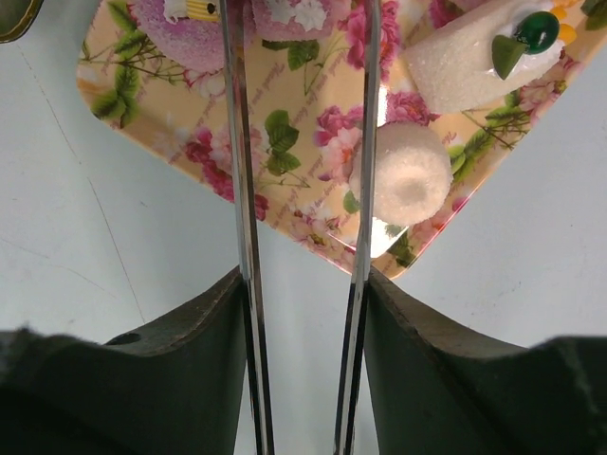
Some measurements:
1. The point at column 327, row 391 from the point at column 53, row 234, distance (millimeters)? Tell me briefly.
Looks like 223 mm.
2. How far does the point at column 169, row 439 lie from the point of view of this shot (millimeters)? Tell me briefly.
68 mm.
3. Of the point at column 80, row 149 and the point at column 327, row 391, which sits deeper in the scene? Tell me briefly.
the point at column 327, row 391
